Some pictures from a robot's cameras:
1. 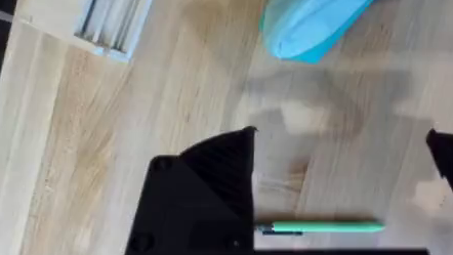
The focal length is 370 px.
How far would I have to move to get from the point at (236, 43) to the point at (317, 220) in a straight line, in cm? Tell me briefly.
~21.6cm
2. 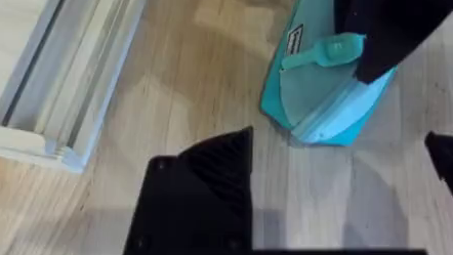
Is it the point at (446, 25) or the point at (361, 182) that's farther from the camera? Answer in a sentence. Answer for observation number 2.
It would be the point at (446, 25).
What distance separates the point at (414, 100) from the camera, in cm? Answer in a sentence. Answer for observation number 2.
The camera is 30.1cm from the point at (414, 100).
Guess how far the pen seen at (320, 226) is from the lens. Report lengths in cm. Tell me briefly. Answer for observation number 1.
Approximately 39.7cm.
